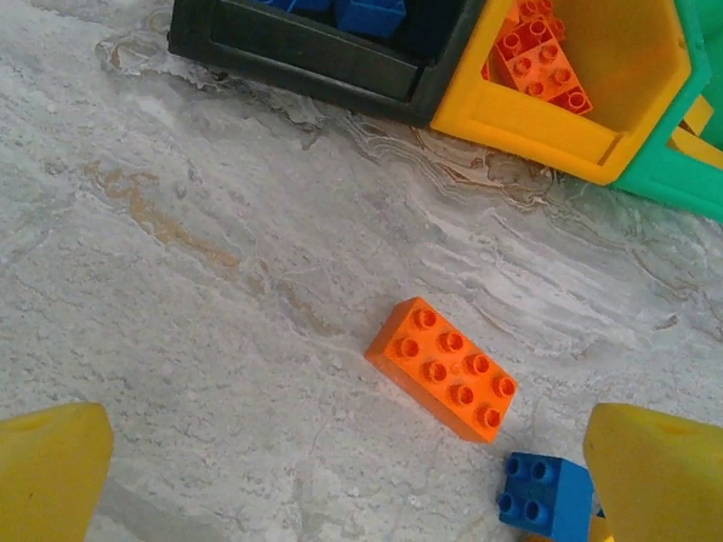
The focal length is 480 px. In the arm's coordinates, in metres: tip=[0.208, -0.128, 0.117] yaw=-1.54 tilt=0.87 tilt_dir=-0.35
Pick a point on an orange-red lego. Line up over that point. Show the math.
Orange-red lego: pixel (420, 351)
Going straight down, the gripper lands at: (238, 426)
Gap right in the image ≈ 0.068 m
Gap up in the image ≈ 0.030 m
Image right, in the arm's axes = (cos(yaw), sin(yaw)) = (cos(-1.54), sin(-1.54)) = (0.031, -1.000)
Image up, in the arm's axes = (-sin(yaw), cos(yaw)) = (1.000, 0.031)
Move = gap right × image right + gap up × image up = 0.068 × (0.031, -1.000) + 0.030 × (1.000, 0.031) = (0.032, -0.067) m
Target = tip + move = (0.208, -0.128) + (0.032, -0.067) = (0.240, -0.195) m
Distance to move = √(0.032² + (-0.067)²) = 0.074 m
Already lined up (within 0.02 m)? 0.074 ≥ 0.02, so no
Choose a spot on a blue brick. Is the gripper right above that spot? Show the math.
Blue brick: pixel (546, 500)
Going straight down, the gripper lands at: (238, 426)
Gap right in the image ≈ 0.124 m
Gap up in the image ≈ -0.029 m
Image right, in the arm's axes = (cos(yaw), sin(yaw)) = (cos(-1.54), sin(-1.54)) = (0.031, -1.000)
Image up, in the arm's axes = (-sin(yaw), cos(yaw)) = (1.000, 0.031)
Move = gap right × image right + gap up × image up = 0.124 × (0.031, -1.000) + (-0.029) × (1.000, 0.031) = (-0.025, -0.125) m
Target = tip + move = (0.208, -0.128) + (-0.025, -0.125) = (0.183, -0.253) m
Distance to move = √((-0.025)² + (-0.125)²) = 0.127 m
Lined up (within 0.02 m)? 0.127 ≥ 0.02, so no
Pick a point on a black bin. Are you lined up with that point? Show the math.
Black bin: pixel (396, 78)
Going straight down, the gripper lands at: (238, 426)
Gap right in the image ≈ 0.051 m
Gap up in the image ≈ 0.148 m
Image right, in the arm's axes = (cos(yaw), sin(yaw)) = (cos(-1.54), sin(-1.54)) = (0.031, -1.000)
Image up, in the arm's axes = (-sin(yaw), cos(yaw)) = (1.000, 0.031)
Move = gap right × image right + gap up × image up = 0.051 × (0.031, -1.000) + 0.148 × (1.000, 0.031) = (0.150, -0.046) m
Target = tip + move = (0.208, -0.128) + (0.150, -0.046) = (0.358, -0.174) m
Distance to move = √(0.150² + (-0.046)²) = 0.157 m
Lined up (within 0.02 m)? 0.157 ≥ 0.02, so no
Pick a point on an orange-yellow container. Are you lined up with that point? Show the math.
Orange-yellow container: pixel (624, 45)
Going straight down, the gripper lands at: (238, 426)
Gap right in the image ≈ 0.189 m
Gap up in the image ≈ 0.201 m
Image right, in the arm's axes = (cos(yaw), sin(yaw)) = (cos(-1.54), sin(-1.54)) = (0.031, -1.000)
Image up, in the arm's axes = (-sin(yaw), cos(yaw)) = (1.000, 0.031)
Move = gap right × image right + gap up × image up = 0.189 × (0.031, -1.000) + 0.201 × (1.000, 0.031) = (0.207, -0.183) m
Target = tip + move = (0.208, -0.128) + (0.207, -0.183) = (0.415, -0.311) m
Distance to move = √(0.207² + (-0.183)²) = 0.276 m
Lined up (within 0.02 m)? 0.276 ≥ 0.02, so no
